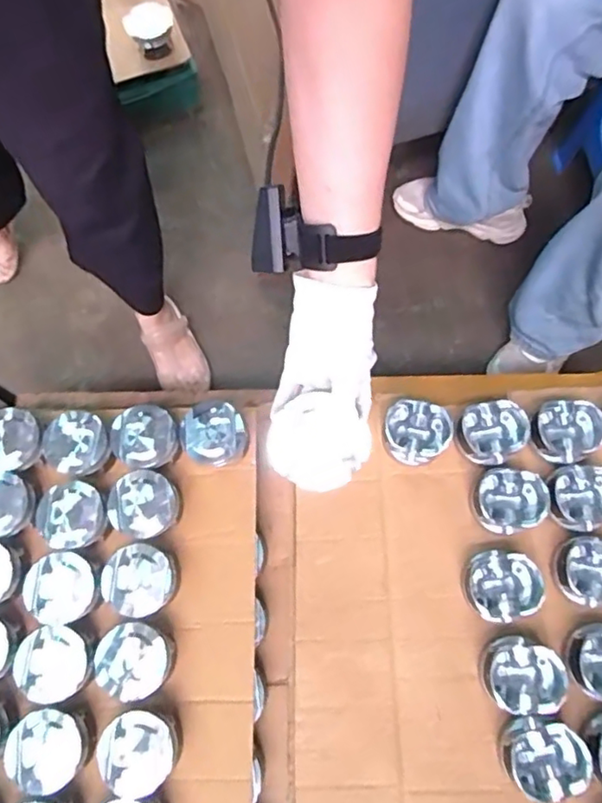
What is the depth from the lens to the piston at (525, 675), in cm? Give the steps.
Edges: (483, 675), (568, 676)
Real size across the line of sight: about 9.8 cm
Size in pixels = sqrt((568 - 483)^2 + (676 - 675)^2) = 85 px
Focal length: about 600 px
Depth = focal length * real size / size in pixels = 600 * 9.8 / 85 = 69.2 cm
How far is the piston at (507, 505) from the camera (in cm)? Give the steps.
Edges: (473, 502), (550, 502)
Real size across the line of sight: about 9.7 cm
Size in pixels = 550 - 473 = 77 px
Depth = focal length * real size / size in pixels = 600 * 9.7 / 77 = 75.6 cm
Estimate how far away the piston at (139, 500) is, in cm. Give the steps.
Edges: (107, 504), (181, 504)
Real size across the line of sight: about 9.6 cm
Size in pixels = 181 - 107 = 74 px
Depth = focal length * real size / size in pixels = 600 * 9.6 / 74 = 77.8 cm
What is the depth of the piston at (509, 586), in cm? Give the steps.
Edges: (464, 586), (545, 586)
Real size across the line of sight: about 9.8 cm
Size in pixels = 545 - 464 = 81 px
Depth = focal length * real size / size in pixels = 600 * 9.8 / 81 = 72.6 cm
